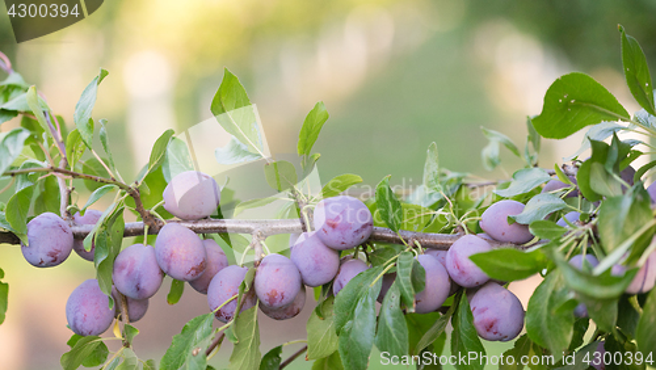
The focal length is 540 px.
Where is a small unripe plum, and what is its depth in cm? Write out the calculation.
Position in the image: (343, 222)
Edges: (315, 215), (373, 230)
Span in pixels = √((373 − 315)² + (230 − 215)²) = 60 px
Physical span ≈ 4.0 cm
Depth = focal length × physical span ÷ span in pixels = 540 × 4.0 ÷ 60 = 36.0 cm
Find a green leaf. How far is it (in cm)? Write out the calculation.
Position in the image: (576, 106)
Edges: (533, 118), (614, 97)
Span in pixels = √((614 − 533)² + (118 − 97)²) = 84 px
Physical span ≈ 5.3 cm
Depth = focal length × physical span ÷ span in pixels = 540 × 5.3 ÷ 84 = 34.1 cm
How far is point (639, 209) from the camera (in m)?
0.276
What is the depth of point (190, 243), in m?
0.372
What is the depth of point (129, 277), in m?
0.379
